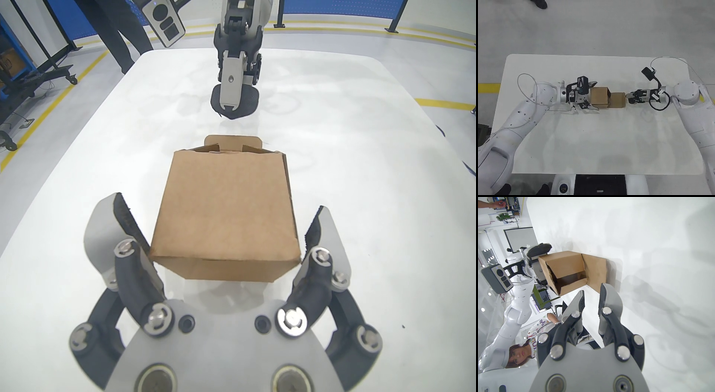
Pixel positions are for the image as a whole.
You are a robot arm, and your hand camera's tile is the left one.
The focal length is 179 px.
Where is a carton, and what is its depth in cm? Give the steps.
Pixel: (225, 207)
Opposite edges: (160, 205), (293, 210)
Span in pixels = √((293 - 160)² + (210 - 205)²) = 133 px
Real span ≈ 7.9 cm
Distance from the camera = focal length · real span / span in pixels = 179 · 7.9 / 133 = 10.6 cm
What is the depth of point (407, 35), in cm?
198.0
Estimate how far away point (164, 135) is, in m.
0.268
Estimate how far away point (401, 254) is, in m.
0.165
